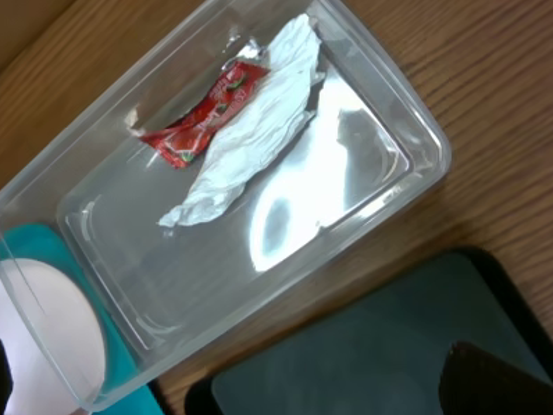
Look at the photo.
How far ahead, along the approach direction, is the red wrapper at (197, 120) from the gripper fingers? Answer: About 30.3 cm.
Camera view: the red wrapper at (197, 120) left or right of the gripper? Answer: I'm going with left.
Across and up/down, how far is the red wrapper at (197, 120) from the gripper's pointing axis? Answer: It's 2.2 cm to the left and 2.7 cm down in the gripper's frame.
